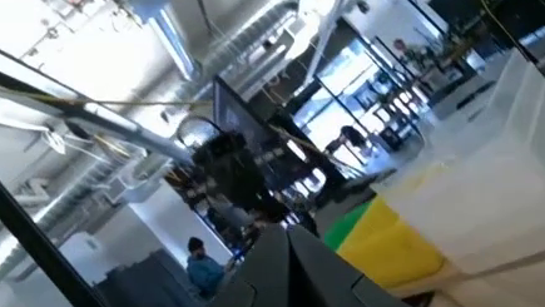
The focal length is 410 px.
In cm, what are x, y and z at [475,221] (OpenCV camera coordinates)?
(18.1, 6.1, 36.8)

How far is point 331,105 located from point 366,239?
4.299m

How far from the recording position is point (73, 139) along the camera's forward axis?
3949 millimetres

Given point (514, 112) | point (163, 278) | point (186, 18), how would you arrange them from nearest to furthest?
point (514, 112), point (186, 18), point (163, 278)

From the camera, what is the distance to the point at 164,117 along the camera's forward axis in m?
4.352

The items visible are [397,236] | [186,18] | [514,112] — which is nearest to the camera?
[514,112]

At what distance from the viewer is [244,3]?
454.8cm

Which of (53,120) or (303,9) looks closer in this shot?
(53,120)

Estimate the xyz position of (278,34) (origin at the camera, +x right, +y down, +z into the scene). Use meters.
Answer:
(0.066, -1.390, 4.823)

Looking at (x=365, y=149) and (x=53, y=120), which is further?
(x=365, y=149)

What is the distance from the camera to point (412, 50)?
14.604 feet

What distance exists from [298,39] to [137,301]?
3556 millimetres

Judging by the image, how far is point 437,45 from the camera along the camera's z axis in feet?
14.173

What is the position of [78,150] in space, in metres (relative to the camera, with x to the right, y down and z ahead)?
(-2.041, -0.025, 4.140)

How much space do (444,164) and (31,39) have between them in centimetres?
281.0

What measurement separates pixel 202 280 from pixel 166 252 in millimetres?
567

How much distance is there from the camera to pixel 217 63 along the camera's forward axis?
14.784 feet

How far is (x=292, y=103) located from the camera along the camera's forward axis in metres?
4.791

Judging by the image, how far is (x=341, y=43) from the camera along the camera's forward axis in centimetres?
474.4

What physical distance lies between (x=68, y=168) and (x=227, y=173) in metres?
4.172

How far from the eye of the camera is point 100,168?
14.117ft

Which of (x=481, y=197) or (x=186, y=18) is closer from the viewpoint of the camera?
(x=481, y=197)

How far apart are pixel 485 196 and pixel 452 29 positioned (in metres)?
4.310
